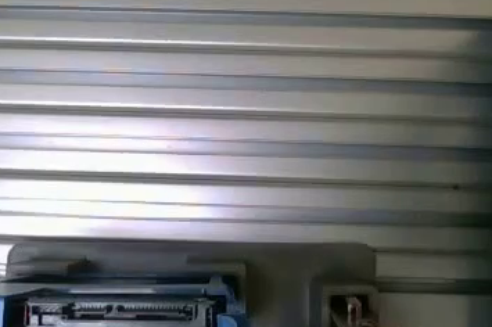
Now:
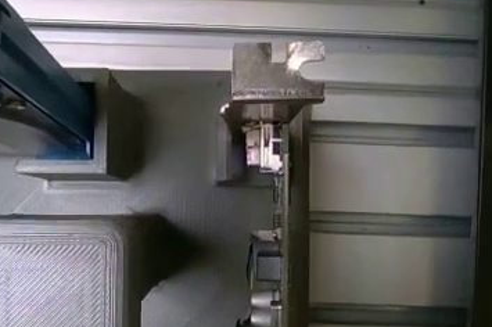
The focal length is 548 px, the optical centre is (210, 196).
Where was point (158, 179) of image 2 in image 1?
[268, 321]
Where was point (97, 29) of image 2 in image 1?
[218, 210]
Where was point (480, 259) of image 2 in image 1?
out of view
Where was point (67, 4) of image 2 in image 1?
[195, 192]
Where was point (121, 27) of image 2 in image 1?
[235, 208]
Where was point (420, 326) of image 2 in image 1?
out of view
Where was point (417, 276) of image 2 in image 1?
out of view
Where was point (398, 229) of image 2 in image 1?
out of view
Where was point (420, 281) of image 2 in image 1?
out of view
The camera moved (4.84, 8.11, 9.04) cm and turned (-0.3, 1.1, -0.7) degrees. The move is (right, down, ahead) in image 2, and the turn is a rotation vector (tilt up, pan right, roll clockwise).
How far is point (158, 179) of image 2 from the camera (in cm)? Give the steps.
In image 1: (268, 321)
Lens distortion: small
With the camera's turn undone = (268, 321) rotated by (0.3, -1.1, 0.7) degrees = (256, 318)
Parallax in y = 318 - 179 = 139 px
Pixels from centre = 318 - 196 = 122 px
Depth = (focal length * move down - pixels from centre * move ahead) / parallax = (548 * 8.11 - 122 * 9.04) / 139 = (4444.28 - 1102.88) / 139 = 3341.4 / 139 = 24.0 cm
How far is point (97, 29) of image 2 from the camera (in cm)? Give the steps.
In image 1: (218, 210)
Lens distortion: small
With the camera's turn undone = (218, 210) rotated by (0.3, -1.1, 0.7) degrees = (207, 207)
Parallax in y = 207 - 29 = 178 px
Pixels from centre = 207 - 196 = 11 px
Depth = (focal length * move down - pixels from centre * move ahead) / parallax = (548 * 8.11 - 11 * 9.04) / 178 = (4444.28 - 99.44) / 178 = 4344.84 / 178 = 24.4 cm
